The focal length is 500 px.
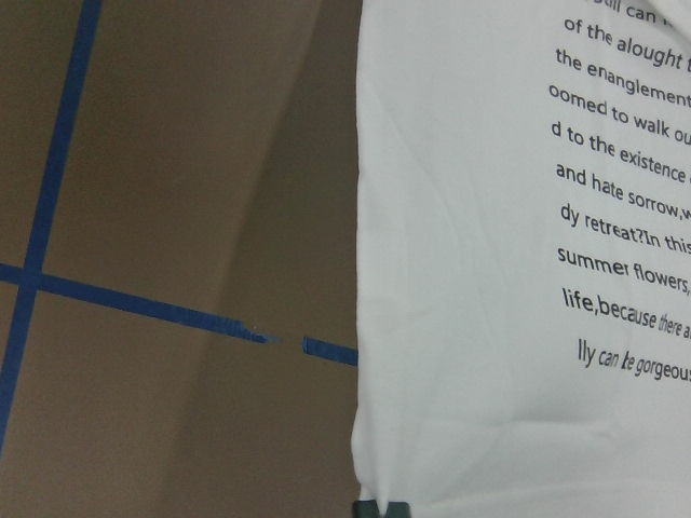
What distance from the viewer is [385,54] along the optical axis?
0.729 feet

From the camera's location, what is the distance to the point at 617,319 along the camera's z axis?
23.5cm

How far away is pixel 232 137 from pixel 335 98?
0.062 m

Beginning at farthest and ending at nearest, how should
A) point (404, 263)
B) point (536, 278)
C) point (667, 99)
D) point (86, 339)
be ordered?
point (86, 339) > point (667, 99) > point (536, 278) > point (404, 263)

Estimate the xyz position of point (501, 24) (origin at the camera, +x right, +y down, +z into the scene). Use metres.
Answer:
(0.075, -0.115, 0.242)

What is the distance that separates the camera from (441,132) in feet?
0.732

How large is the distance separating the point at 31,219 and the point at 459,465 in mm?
258

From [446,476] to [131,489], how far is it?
0.205 m

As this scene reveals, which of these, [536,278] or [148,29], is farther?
[148,29]

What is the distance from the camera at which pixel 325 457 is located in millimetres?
309

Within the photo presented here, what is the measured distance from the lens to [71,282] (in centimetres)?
28.5

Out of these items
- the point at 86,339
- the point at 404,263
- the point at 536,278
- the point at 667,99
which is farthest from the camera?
the point at 86,339

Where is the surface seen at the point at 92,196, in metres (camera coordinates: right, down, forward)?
(-0.142, -0.037, 0.282)

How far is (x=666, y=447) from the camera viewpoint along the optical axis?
236mm

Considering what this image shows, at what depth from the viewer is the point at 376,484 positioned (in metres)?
0.167

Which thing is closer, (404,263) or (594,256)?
(404,263)

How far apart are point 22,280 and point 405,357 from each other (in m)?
0.227

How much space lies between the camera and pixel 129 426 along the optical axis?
0.296 m

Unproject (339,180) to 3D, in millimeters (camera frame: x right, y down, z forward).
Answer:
(-4, -47, 291)

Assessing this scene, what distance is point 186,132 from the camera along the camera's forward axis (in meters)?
0.282

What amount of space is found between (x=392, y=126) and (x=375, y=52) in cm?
3.5
